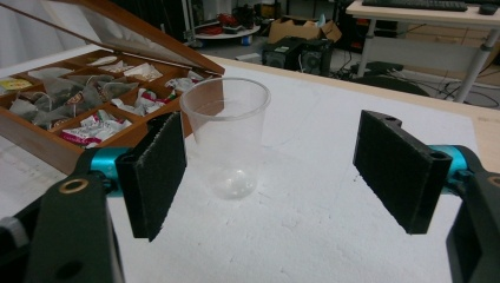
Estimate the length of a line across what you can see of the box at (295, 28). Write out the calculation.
True span ≈ 66.6 cm
Edge pixels: (270, 29), (337, 28)
Apparent span = √((337 − 270)² + (29 − 28)²) = 67 px
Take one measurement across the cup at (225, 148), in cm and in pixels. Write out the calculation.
True span ≈ 10.8 cm
Edge pixels: (225, 78), (225, 198)
Apparent span = 198 − 78 = 120 px
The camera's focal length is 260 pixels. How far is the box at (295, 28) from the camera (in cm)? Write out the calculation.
Depth = focal length × true span / apparent span = 260 × 66.6 / 67 = 258.4 cm
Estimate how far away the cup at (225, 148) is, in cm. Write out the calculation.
Depth = focal length × true span / apparent span = 260 × 10.8 / 120 = 23.4 cm
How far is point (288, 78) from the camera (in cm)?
45.5
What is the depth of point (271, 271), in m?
0.181
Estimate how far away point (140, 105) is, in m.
0.284
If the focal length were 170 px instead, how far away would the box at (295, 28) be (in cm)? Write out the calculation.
Depth = focal length × true span / apparent span = 170 × 66.6 / 67 = 169.0 cm
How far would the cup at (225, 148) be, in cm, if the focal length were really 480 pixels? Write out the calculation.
Depth = focal length × true span / apparent span = 480 × 10.8 / 120 = 43.2 cm
